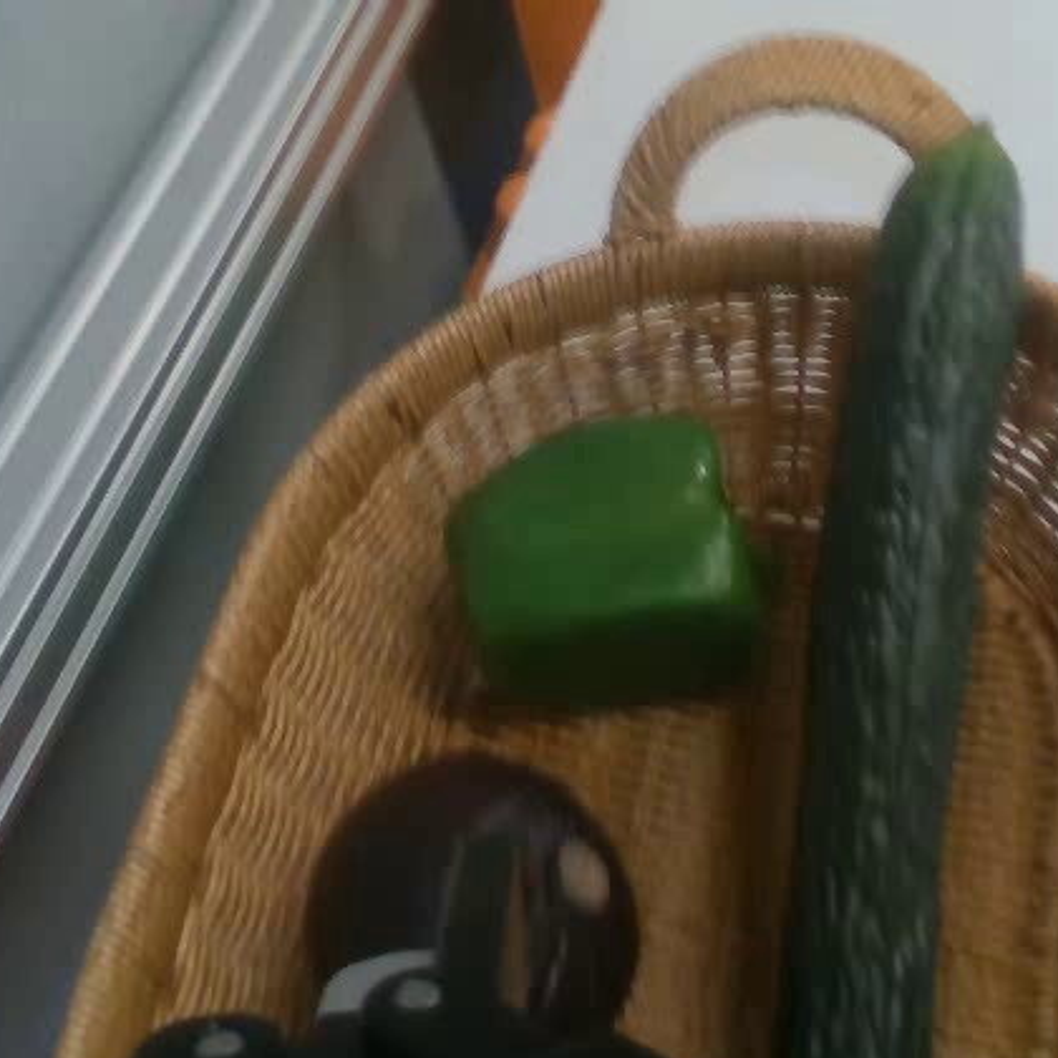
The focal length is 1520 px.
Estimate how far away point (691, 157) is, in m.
0.43
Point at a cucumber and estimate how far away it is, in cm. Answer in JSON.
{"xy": [910, 633], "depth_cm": 35.3}
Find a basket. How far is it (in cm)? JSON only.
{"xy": [346, 482], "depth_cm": 42.5}
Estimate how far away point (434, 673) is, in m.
0.44
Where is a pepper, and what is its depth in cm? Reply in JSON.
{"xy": [608, 563], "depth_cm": 39.5}
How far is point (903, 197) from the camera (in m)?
0.38
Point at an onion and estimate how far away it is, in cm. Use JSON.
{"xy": [396, 870], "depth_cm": 35.3}
